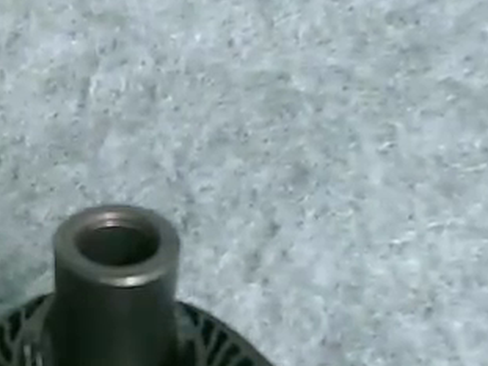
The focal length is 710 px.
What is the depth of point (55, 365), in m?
0.119
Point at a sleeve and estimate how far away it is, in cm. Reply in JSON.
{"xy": [113, 308], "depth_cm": 10.5}
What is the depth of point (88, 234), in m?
0.116
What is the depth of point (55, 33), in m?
0.213
